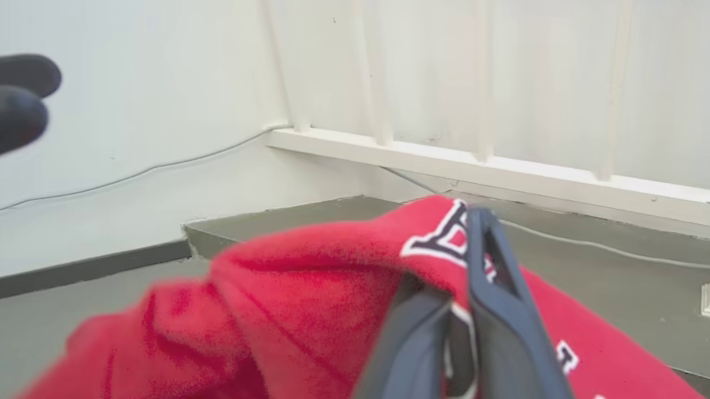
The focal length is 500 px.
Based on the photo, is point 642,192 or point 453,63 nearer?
point 642,192

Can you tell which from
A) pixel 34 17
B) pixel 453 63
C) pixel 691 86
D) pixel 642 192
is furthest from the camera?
pixel 453 63

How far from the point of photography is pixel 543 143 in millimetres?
968

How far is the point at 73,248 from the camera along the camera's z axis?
109.8cm

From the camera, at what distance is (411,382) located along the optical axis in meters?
0.067

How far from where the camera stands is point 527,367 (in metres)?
0.064

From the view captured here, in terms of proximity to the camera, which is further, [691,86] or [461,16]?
[461,16]

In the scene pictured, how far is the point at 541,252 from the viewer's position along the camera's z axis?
2.793 ft

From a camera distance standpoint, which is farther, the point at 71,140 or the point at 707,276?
the point at 71,140

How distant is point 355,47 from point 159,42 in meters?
0.346

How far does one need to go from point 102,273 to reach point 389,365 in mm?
1178

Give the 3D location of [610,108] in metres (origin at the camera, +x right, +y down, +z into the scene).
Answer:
(0.355, -0.127, 0.632)

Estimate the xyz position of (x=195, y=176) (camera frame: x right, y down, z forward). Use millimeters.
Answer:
(-314, -47, 1060)

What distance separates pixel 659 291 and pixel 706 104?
34.1 cm

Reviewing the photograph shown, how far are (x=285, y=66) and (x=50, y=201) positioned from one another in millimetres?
522

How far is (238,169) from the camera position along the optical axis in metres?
1.064

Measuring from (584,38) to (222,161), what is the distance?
74.4cm

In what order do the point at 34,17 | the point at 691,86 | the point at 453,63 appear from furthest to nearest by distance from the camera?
1. the point at 453,63
2. the point at 34,17
3. the point at 691,86

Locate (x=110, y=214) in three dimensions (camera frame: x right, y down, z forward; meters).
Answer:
(-0.480, 0.029, 1.073)

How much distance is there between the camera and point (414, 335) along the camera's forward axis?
0.244ft

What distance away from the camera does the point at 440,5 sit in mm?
956

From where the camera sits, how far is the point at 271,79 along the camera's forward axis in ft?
3.224
